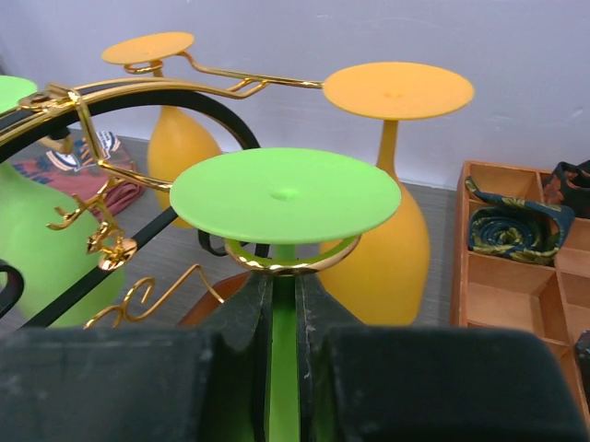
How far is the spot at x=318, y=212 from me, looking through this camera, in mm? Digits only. 107
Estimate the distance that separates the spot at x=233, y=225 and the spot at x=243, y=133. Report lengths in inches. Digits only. 6.4
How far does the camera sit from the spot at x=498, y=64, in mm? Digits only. 419
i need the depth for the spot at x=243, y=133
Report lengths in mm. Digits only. 249
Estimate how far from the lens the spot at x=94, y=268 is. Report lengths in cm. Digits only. 27.4
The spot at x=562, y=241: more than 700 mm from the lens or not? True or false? false
